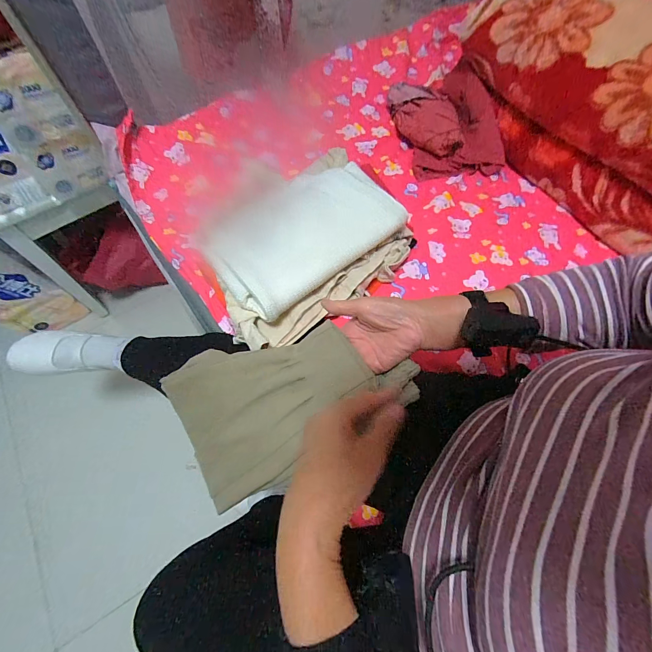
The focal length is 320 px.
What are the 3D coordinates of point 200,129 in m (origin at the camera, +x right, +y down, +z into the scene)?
(-0.287, -0.447, 0.731)

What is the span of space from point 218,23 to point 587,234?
876 mm

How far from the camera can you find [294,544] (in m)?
0.212

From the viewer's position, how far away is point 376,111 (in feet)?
2.625

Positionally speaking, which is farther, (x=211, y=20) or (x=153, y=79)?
(x=153, y=79)

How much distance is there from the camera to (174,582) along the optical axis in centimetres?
42.9

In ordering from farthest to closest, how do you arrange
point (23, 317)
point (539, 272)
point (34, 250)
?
point (23, 317) > point (34, 250) > point (539, 272)

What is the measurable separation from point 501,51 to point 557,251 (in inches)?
15.83

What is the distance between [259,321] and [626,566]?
46.6 centimetres

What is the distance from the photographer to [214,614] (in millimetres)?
406

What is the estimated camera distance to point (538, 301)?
341 mm

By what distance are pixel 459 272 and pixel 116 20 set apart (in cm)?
87.7

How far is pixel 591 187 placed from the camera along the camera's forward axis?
0.592 meters

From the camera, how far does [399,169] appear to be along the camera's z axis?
71.2cm

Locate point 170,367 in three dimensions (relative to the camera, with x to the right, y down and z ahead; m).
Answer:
(-0.293, 0.078, 0.602)

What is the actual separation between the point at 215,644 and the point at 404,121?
0.976 m

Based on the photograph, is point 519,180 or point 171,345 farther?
point 519,180

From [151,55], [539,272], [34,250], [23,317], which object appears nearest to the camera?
[539,272]

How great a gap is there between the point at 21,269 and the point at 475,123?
48.51 inches

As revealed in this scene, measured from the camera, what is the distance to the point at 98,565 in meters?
0.873

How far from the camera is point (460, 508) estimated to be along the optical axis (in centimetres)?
28.8

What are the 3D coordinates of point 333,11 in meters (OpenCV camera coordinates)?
(0.018, -0.797, 0.811)
